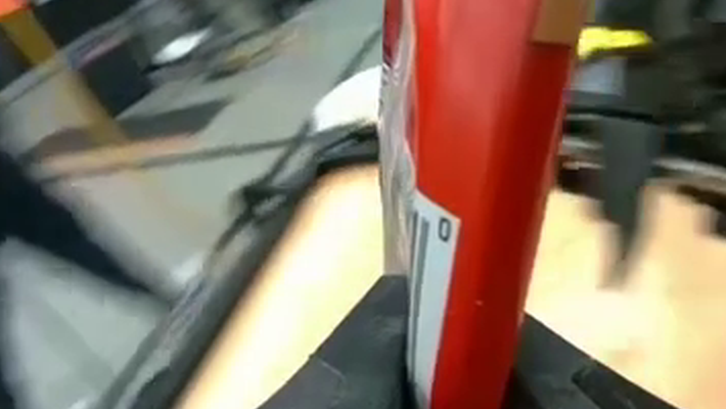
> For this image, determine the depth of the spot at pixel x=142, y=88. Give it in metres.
approx. 4.48 m
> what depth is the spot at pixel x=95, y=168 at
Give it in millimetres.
approx. 3731 mm
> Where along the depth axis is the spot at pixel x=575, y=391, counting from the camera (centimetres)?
approx. 7 cm
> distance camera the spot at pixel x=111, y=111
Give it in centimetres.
approx. 439 cm
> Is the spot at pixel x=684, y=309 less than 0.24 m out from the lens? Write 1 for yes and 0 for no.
0
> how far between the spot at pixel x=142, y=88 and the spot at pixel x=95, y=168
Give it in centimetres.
approx. 95 cm
